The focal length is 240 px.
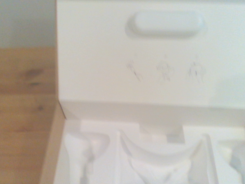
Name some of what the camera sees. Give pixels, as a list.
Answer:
- insert [153, 158]

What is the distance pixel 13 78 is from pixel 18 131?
171 mm

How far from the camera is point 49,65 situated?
678 millimetres

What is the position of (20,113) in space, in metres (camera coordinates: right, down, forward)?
(-0.252, 0.053, 0.583)

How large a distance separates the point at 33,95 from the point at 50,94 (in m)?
0.045

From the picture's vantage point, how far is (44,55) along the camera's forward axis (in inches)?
27.53

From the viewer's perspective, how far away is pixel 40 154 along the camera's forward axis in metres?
0.520

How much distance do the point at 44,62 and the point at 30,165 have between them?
0.993 ft

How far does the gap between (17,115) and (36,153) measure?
117mm

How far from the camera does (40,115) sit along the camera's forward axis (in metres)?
0.581

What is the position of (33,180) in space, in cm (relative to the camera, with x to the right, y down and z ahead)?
(-18.4, 18.2, 48.7)

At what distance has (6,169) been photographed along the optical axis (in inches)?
19.80

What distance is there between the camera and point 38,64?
0.680 m

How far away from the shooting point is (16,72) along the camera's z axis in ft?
2.176

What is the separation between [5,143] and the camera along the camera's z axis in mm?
537
